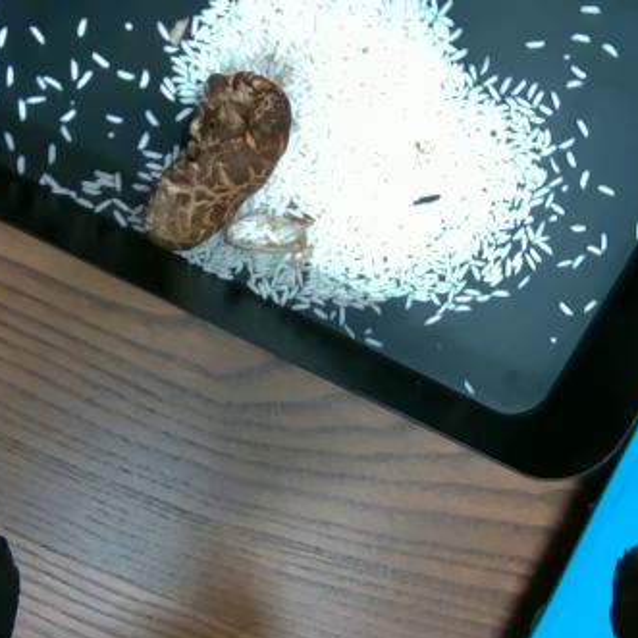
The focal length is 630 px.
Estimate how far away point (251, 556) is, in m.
0.264
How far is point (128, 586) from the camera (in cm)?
26.5
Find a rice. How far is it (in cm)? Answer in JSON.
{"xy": [413, 155], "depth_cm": 22.5}
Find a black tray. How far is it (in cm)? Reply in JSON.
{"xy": [336, 376], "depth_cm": 22.2}
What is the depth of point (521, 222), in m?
0.233
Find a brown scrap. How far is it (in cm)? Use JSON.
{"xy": [222, 155], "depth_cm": 19.9}
